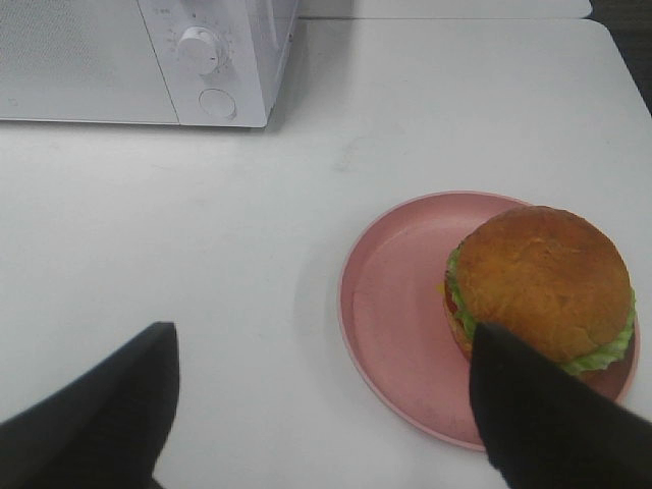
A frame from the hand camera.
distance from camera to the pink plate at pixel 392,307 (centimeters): 39.9
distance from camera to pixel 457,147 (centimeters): 52.1
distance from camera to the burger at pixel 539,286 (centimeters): 30.3
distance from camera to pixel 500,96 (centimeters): 57.2
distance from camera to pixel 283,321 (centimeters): 40.0
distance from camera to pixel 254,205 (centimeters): 48.1
